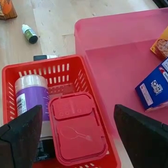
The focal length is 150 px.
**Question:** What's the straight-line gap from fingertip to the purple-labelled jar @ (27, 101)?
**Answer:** 0.099 metres, roughly.

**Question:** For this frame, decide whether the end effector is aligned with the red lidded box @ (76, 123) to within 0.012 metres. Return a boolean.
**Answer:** false

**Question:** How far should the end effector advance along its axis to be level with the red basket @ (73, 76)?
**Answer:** Approximately 0.134 metres.

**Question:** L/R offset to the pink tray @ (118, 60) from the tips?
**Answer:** My estimate is 0.094 metres right.

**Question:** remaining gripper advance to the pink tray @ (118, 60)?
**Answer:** 0.189 metres more.

